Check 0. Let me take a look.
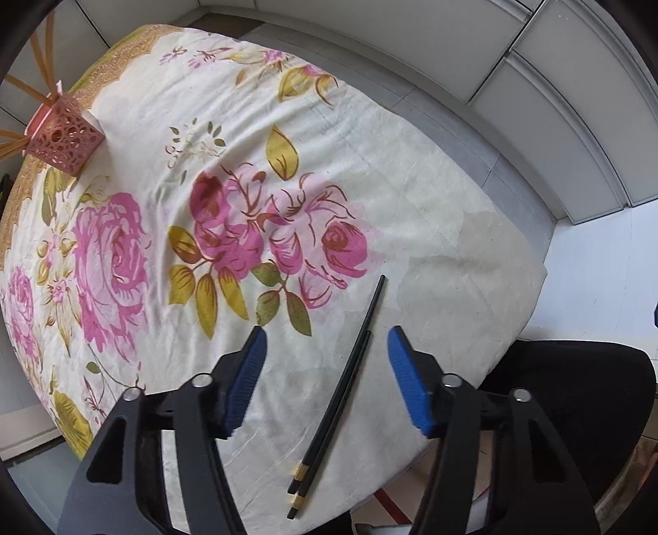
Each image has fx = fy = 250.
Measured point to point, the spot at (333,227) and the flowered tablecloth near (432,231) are 7.4 cm apart.
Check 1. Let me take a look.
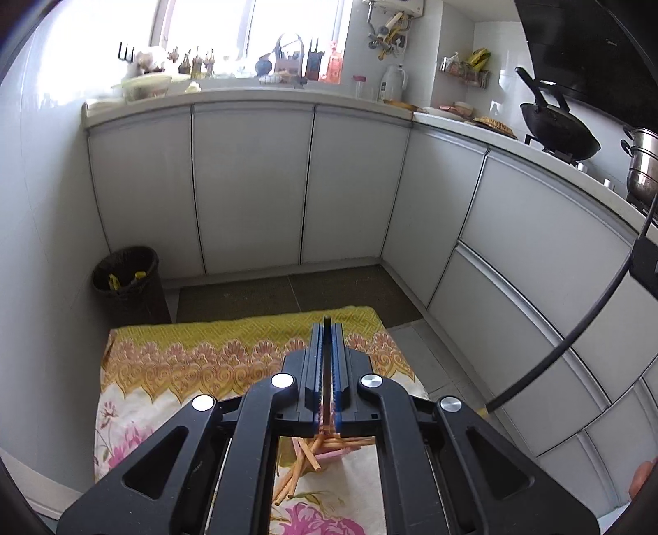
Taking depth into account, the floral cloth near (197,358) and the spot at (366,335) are 34.5 cm apart.
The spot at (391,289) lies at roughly 118.0 cm from the camera.
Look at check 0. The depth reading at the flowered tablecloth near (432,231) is 17.7 cm.
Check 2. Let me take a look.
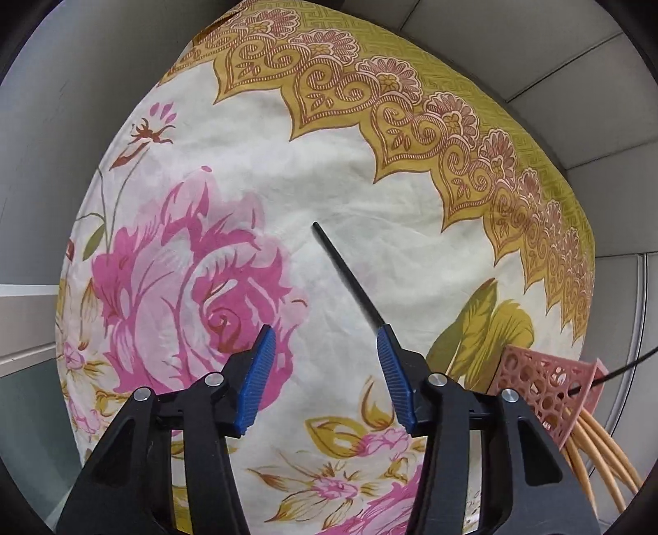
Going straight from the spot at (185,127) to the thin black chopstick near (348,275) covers 14.2 cm.
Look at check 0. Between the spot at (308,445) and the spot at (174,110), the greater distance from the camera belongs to the spot at (174,110).
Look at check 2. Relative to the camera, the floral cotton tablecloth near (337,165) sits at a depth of 14.7 cm.
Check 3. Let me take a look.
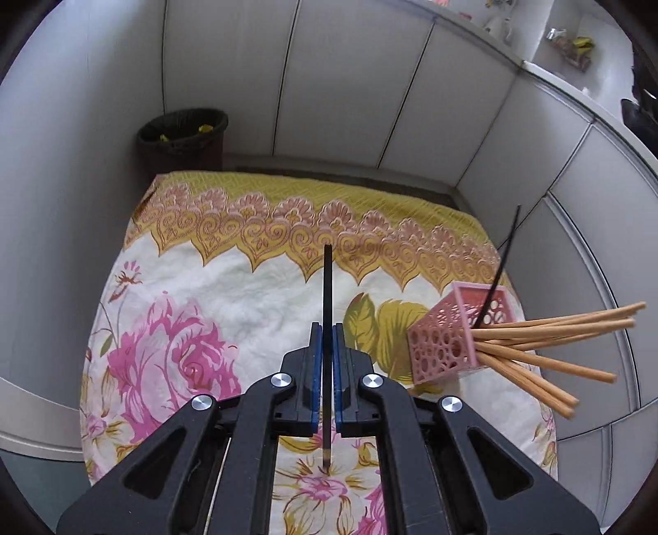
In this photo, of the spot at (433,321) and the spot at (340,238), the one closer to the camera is the spot at (433,321).
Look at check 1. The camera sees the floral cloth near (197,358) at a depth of 40.3 cm.
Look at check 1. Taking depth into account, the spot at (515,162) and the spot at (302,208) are 75.2 cm apart.
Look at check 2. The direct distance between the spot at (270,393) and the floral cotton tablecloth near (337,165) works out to 14.6 cm.
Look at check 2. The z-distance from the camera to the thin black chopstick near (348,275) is 14.9 cm.
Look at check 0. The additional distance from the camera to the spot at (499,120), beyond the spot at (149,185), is 23.3 cm.
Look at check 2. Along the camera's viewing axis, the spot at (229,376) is 7.9 cm out.
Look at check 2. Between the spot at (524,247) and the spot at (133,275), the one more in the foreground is the spot at (133,275).
